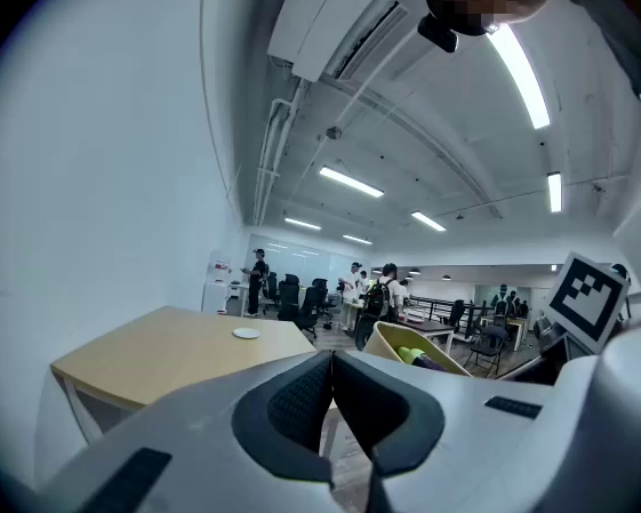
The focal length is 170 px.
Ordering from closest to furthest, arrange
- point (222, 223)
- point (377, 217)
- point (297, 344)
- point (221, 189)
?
point (297, 344) → point (221, 189) → point (222, 223) → point (377, 217)

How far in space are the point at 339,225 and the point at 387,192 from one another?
204.7 cm

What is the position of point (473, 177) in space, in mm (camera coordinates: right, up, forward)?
(2670, 1439, 2286)

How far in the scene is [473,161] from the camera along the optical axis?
1.97m

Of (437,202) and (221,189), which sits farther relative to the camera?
(437,202)

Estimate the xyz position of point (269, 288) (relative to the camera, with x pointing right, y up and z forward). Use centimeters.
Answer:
(-145.8, -89.7, 472.0)

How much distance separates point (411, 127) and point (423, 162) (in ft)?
3.40

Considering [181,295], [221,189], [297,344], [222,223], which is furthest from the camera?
[222,223]

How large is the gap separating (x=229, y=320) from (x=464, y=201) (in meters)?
4.89

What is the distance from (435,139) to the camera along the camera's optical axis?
187.3 cm

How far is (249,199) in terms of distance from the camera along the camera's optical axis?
14.722 ft

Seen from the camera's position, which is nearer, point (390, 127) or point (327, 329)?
point (390, 127)

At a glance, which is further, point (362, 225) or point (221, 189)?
point (362, 225)

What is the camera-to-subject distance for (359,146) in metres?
2.72

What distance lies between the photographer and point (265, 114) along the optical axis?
218.0cm

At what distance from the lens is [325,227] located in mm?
5563

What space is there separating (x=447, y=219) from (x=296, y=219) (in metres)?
4.43

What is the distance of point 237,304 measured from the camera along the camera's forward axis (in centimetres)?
438.3

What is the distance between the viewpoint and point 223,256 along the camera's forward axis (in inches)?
84.12

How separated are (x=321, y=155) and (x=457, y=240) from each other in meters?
4.22

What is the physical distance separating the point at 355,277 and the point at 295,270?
6.573ft

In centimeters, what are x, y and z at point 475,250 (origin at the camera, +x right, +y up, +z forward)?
(416.9, 21.1, 367.6)

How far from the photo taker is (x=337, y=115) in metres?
2.15
